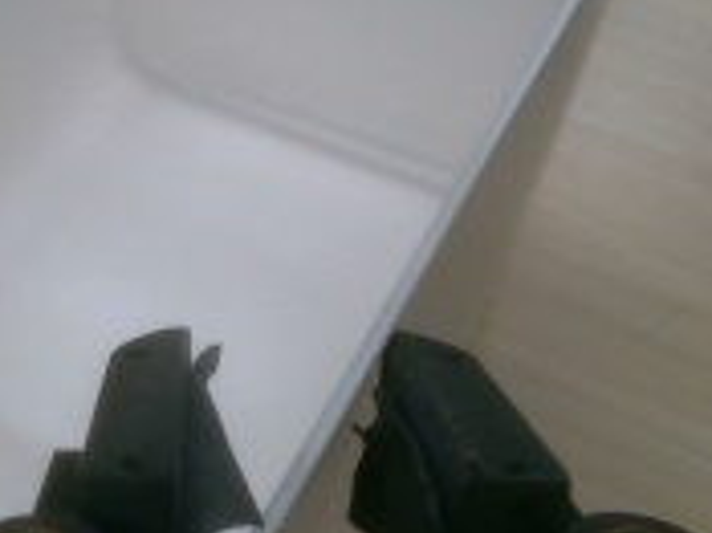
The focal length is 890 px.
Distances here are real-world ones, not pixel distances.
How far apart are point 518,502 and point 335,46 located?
0.246 metres

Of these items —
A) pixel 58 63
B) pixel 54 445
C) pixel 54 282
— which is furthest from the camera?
pixel 58 63

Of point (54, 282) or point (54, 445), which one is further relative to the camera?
point (54, 282)

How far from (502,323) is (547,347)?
0.049 ft

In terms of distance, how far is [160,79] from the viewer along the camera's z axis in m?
0.330

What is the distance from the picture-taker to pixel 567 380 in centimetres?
27.2

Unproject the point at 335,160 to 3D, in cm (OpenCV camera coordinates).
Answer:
(-0.8, -3.6, 31.5)

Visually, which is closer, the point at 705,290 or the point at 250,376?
the point at 250,376

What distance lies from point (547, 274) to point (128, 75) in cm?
16.6

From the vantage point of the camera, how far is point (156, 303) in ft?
0.898

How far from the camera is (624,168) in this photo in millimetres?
326

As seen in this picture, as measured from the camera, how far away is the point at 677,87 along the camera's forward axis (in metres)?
0.351

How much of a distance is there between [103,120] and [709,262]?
0.210 m

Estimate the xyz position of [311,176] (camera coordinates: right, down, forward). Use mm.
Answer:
(-16, -30, 310)

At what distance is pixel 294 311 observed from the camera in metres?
0.276

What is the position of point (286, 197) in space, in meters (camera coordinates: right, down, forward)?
(-0.024, -0.023, 0.304)

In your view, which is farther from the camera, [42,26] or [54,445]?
[42,26]

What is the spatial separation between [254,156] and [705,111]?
161 millimetres

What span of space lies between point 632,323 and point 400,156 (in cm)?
9.2

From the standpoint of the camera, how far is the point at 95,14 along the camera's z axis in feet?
1.027

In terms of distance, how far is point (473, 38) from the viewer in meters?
0.284

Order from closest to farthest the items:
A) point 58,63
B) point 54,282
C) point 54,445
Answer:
point 54,445 < point 54,282 < point 58,63

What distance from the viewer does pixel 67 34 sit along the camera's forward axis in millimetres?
308
